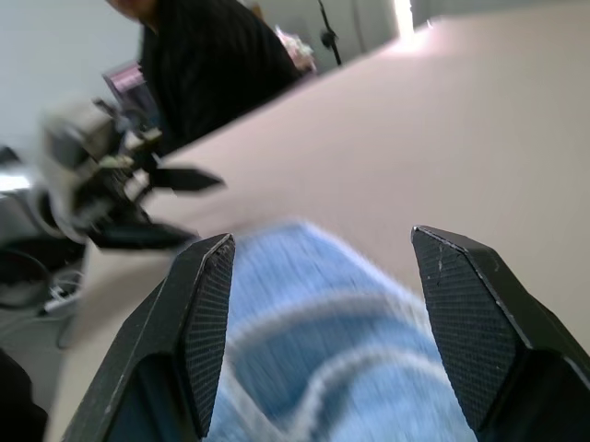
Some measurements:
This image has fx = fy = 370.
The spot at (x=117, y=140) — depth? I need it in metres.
0.293 m
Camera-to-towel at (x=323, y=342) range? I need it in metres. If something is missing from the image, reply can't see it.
0.167 m
